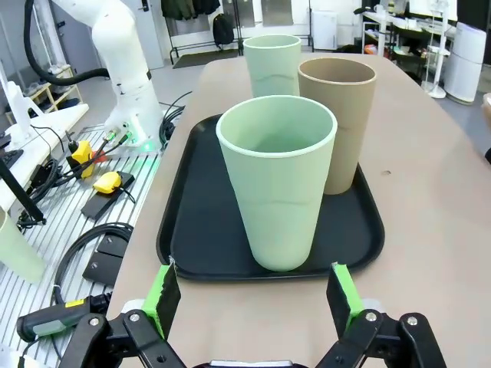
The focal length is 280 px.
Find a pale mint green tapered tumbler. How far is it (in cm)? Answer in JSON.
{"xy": [277, 138], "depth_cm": 24.3}
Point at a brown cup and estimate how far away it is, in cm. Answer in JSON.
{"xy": [340, 83], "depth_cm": 23.3}
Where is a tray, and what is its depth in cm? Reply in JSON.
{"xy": [202, 233], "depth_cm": 33.1}
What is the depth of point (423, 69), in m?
2.38
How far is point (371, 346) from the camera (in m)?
0.09
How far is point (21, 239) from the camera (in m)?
0.42
